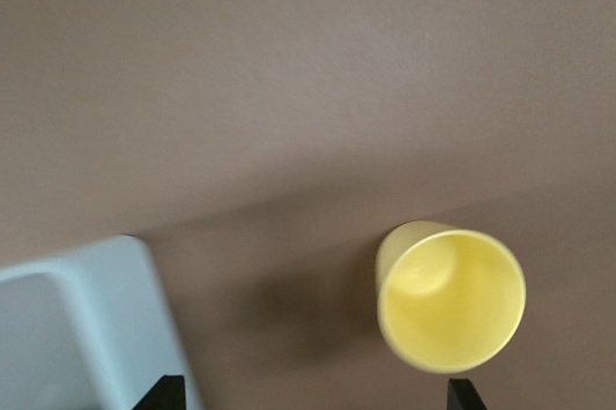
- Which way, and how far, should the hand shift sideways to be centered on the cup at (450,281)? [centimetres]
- Right: 8.0 centimetres.
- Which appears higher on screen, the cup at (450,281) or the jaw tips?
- The cup at (450,281).
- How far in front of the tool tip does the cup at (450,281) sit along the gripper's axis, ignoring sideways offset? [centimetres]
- 14.2 centimetres.
